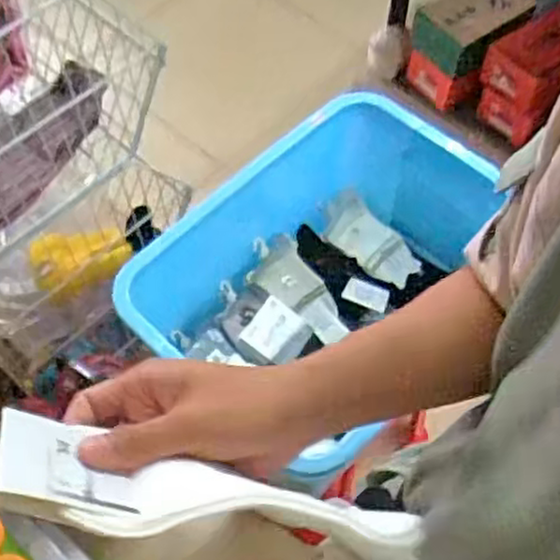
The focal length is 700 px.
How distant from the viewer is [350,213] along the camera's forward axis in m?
1.120

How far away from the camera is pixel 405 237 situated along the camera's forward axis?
1143 millimetres

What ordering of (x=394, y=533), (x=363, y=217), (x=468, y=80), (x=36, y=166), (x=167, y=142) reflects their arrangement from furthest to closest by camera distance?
(x=167, y=142), (x=468, y=80), (x=363, y=217), (x=36, y=166), (x=394, y=533)

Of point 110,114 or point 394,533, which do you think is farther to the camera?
point 110,114

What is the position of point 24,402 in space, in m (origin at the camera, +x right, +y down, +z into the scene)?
(-0.431, 0.207, 1.162)

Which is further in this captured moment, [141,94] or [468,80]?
[468,80]

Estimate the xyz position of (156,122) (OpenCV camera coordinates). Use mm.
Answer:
(-384, -482, 2245)

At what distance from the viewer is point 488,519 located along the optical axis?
389 millimetres

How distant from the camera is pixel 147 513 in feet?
1.043

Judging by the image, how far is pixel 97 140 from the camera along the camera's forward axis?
1.107 meters

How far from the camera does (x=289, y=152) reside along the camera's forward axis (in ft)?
3.398

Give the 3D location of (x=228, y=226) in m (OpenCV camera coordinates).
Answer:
(-0.077, -0.078, 1.059)

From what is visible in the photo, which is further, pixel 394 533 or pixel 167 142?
pixel 167 142

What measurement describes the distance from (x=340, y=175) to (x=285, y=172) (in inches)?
3.54

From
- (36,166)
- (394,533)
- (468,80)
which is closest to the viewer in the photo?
(394,533)

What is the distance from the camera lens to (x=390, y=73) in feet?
7.092

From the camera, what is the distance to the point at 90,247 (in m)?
1.249

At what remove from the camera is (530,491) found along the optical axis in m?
0.343

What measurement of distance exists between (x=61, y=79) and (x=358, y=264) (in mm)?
529

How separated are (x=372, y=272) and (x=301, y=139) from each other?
0.797 ft

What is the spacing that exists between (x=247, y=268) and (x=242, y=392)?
718 millimetres

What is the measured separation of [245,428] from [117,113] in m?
0.822

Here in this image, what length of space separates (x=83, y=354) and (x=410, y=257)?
23.41 inches
